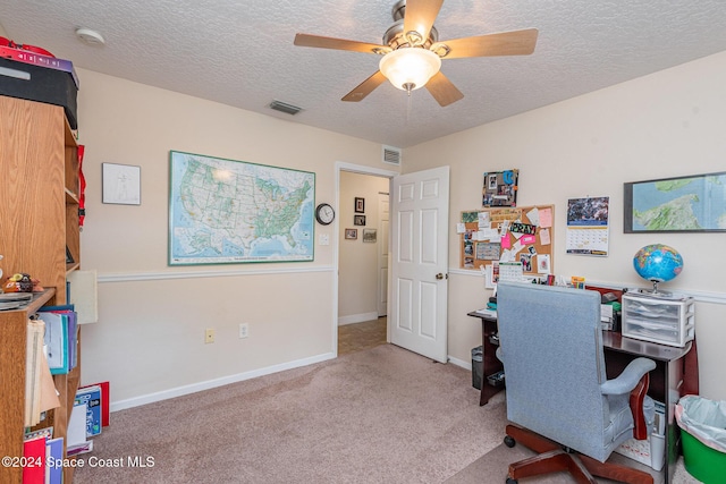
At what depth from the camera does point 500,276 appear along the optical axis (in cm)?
302

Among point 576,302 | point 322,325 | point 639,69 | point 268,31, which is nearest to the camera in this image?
point 576,302

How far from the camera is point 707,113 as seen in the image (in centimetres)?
203

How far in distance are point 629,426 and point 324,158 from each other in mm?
3081

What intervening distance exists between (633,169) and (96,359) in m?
3.97

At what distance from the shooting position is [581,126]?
2564mm

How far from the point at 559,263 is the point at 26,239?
3.22m

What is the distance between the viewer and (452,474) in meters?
1.82

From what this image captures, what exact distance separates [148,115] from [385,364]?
9.82 ft

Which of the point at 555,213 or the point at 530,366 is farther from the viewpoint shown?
the point at 555,213

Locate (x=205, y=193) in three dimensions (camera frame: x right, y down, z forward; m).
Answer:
(-1.31, -0.41, 2.80)

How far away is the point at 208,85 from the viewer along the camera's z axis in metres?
2.51

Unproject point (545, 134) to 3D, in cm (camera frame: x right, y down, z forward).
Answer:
(151, -89, 279)

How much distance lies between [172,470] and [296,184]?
92.8 inches

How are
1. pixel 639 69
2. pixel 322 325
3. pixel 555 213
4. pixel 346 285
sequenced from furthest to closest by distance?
pixel 346 285 > pixel 322 325 > pixel 555 213 > pixel 639 69

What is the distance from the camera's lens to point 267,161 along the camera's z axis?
312 cm

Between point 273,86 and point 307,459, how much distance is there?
250cm

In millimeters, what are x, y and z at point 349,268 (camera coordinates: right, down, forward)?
(-193, 387, 4980)

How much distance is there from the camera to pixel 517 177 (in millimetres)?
2967

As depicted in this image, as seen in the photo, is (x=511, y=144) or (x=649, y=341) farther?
(x=511, y=144)

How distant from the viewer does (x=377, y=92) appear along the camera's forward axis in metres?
2.56

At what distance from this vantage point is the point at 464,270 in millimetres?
3361

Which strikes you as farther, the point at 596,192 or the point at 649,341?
the point at 596,192
